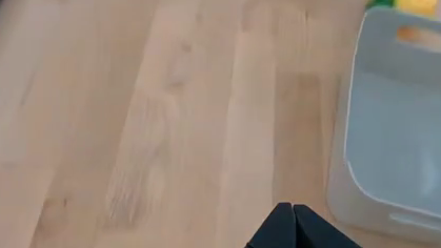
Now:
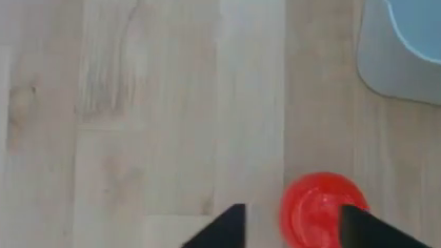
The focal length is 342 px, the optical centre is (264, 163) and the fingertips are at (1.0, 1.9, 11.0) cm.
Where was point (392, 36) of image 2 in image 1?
[351, 183]
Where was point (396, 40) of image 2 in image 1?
[353, 185]
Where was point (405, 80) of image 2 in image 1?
[362, 214]
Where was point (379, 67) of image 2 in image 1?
[343, 204]
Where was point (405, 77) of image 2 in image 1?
[362, 212]
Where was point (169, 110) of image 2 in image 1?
[176, 227]
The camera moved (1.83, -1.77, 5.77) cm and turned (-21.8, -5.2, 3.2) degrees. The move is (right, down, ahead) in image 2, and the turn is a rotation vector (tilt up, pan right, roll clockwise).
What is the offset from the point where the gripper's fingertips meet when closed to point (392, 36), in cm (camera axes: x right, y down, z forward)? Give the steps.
In image 1: (351, 183)
Lens distortion: small
Without the rotation = (351, 183) rotated by (21.8, 5.2, -3.2) degrees = (388, 41)
Parallax in y = 41 - 36 = 5 px, too small to triangulate
Depth: about 16.9 cm
Right of the camera = (x - centre x) * depth / focal length = (392 - 264) * 16.9 / 342 = 6.3 cm
Down from the camera = (y - centre y) * depth / focal length = (36 - 163) * 16.9 / 342 = -6.3 cm
Offset = (right, down, depth) - fingertips = (6.3, -6.3, 16.9) - (1.0, 1.9, 11.0) = (5.3, -8.2, 5.9) cm
If I closed now, would that point be between the fingertips? no
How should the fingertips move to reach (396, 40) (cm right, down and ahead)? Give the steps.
In image 1: (353, 185)
Lens distortion: small
Without the rotation = (353, 185) rotated by (21.8, 5.2, -3.2) degrees = (391, 43)
Parallax in x = 391 - 396 = -5 px, too small to triangulate
Depth: about 16.7 cm
Right of the camera = (x - centre x) * depth / focal length = (396 - 264) * 16.7 / 342 = 6.4 cm
Down from the camera = (y - centre y) * depth / focal length = (40 - 163) * 16.7 / 342 = -6.0 cm
Offset = (right, down, depth) - fingertips = (6.4, -6.0, 16.7) - (1.0, 1.9, 11.0) = (5.4, -7.9, 5.7) cm
If I closed now, would that point be between the fingertips? no
